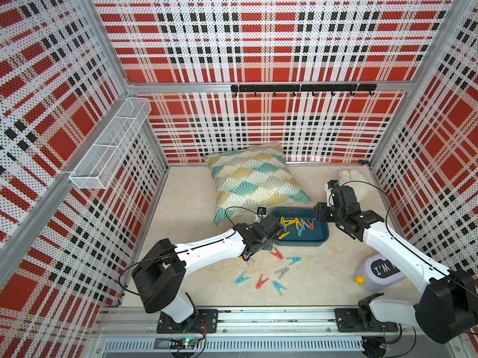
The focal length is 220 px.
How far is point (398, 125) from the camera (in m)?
1.044
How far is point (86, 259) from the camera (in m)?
0.717
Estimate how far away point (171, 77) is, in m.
0.902
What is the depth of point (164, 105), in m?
1.001
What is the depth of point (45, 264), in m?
0.580
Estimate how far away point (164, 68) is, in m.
0.873
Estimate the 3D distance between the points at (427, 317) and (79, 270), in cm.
93.2
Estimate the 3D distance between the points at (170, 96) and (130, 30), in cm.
25.4
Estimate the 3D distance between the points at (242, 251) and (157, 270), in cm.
20.6
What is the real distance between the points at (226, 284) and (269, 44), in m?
0.920
